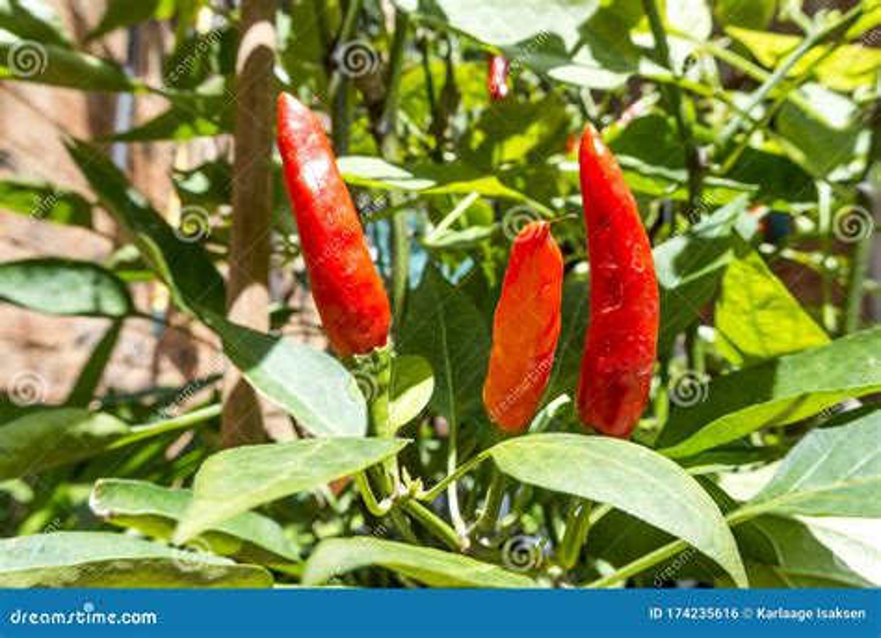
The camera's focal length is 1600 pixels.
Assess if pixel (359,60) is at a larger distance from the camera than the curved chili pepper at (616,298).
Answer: yes
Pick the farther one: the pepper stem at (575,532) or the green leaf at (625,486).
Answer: pepper stem
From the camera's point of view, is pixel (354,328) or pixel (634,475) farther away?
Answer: pixel (354,328)
